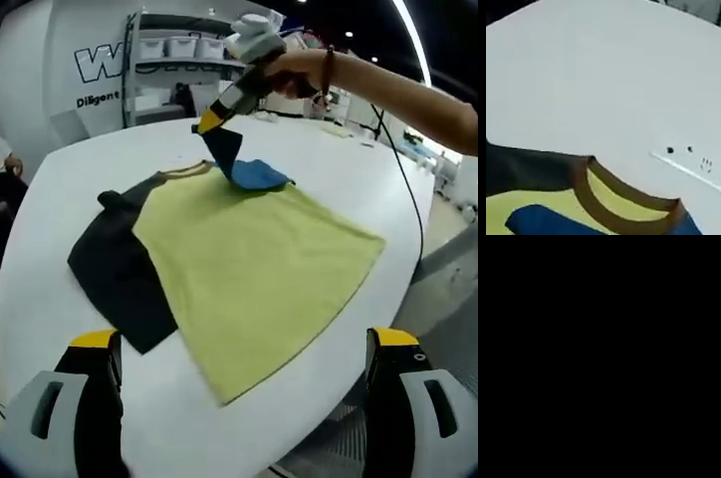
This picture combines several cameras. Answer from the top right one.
Q1. Is the brown collar at pixel [620, 207] or the spot at [548, 10] the nearer one?
[1] the spot at [548, 10]
[2] the brown collar at pixel [620, 207]
A1. 2

Q2. Looking at this photo, is the spot at [683, 13] farther from the camera than the spot at [694, 189]?
[1] Yes
[2] No
A2. 1

Q3. Would you say the spot at [524, 104] is behind the spot at [513, 63], depth-wise, from the camera's view?
[1] Yes
[2] No
A3. 2

Q4. So is the spot at [682, 90] further from the camera than 9.7 in, would you say?
[1] No
[2] Yes
A4. 2

